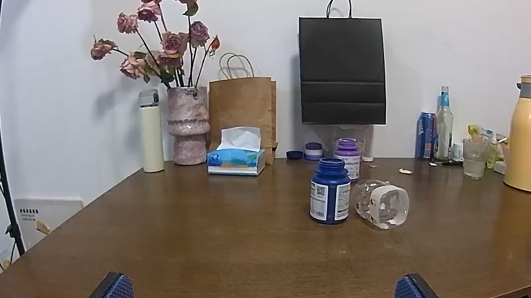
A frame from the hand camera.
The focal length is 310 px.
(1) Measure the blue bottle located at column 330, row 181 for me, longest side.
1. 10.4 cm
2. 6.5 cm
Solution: 1
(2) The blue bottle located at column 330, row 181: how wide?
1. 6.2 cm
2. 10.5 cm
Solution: 1
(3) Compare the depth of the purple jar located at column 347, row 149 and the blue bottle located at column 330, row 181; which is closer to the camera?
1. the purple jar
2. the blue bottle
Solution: 2
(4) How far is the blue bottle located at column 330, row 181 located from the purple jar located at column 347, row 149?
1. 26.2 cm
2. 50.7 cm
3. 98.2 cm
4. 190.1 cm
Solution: 1
